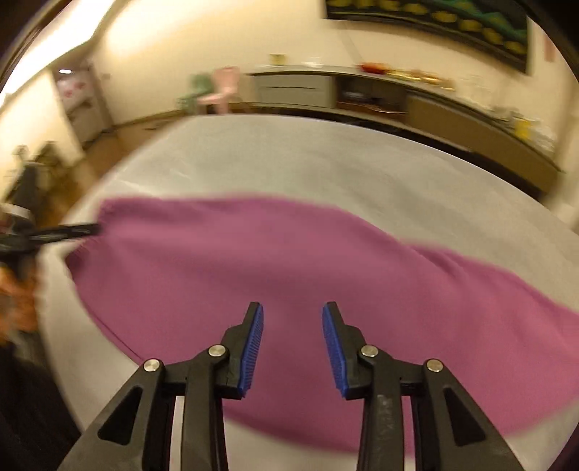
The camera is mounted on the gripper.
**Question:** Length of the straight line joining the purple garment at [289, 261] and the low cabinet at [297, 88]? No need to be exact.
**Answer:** 153 cm

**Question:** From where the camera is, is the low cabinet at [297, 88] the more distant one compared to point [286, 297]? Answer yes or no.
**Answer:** yes

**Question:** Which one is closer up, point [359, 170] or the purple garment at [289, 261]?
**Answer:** the purple garment at [289, 261]

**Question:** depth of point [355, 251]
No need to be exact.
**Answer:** 26 cm

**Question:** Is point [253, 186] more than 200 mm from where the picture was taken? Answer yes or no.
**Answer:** yes

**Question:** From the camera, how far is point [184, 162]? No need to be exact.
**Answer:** 49 cm

